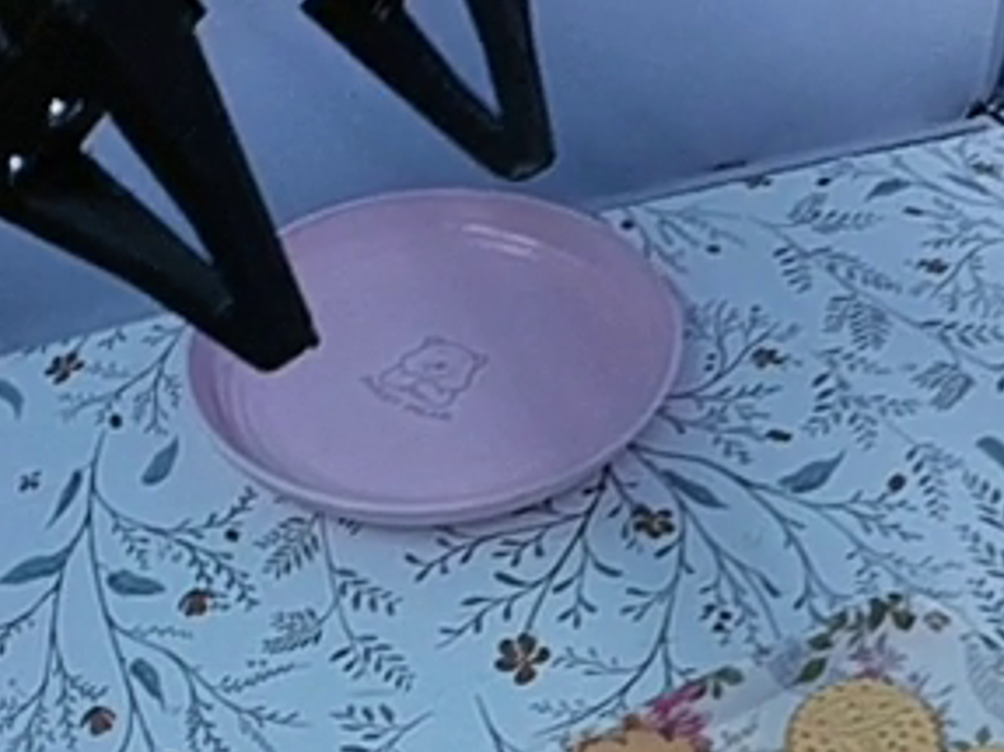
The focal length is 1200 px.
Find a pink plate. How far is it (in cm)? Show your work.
Location: (498, 351)
Opposite edges: (194, 358), (676, 358)
Size in pixels = 676 - 194 = 482 px
Actual size ≈ 19.4 cm
Depth = focal length * actual size / size in pixels = 1200 * 19.4 / 482 = 48.3 cm
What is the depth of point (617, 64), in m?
0.626
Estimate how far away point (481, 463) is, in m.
0.442
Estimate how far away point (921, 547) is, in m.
0.423
